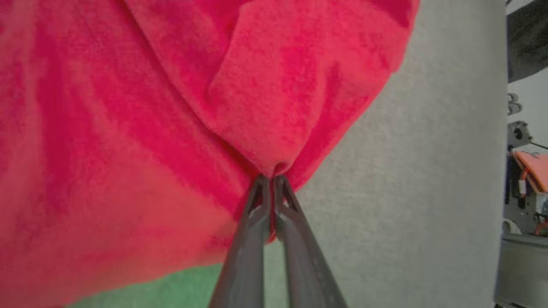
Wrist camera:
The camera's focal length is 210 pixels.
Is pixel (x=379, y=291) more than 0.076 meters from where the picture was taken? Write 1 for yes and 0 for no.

1

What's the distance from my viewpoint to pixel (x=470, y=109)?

0.15 meters

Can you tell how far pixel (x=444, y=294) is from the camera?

0.13 meters

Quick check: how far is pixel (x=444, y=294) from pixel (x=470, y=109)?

0.13 meters

